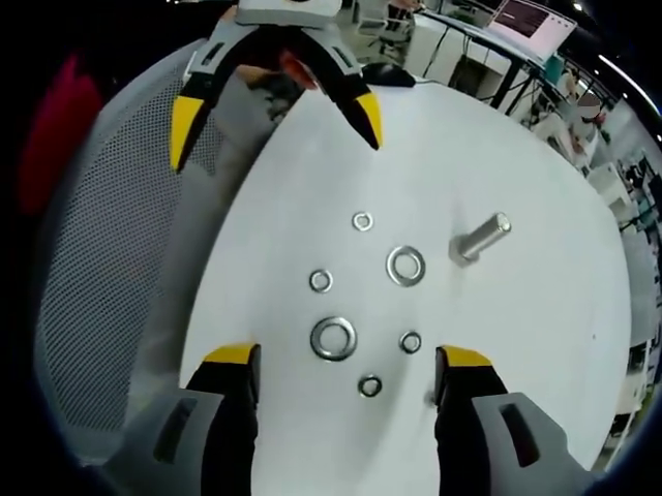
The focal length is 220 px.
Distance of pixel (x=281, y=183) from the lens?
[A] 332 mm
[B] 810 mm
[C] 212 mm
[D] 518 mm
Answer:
[C]
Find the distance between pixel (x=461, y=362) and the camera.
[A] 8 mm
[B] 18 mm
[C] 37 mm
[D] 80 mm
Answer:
[D]
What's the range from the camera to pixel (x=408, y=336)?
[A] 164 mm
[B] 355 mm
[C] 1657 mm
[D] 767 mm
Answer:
[A]
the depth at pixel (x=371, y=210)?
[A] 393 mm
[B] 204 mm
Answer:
[B]
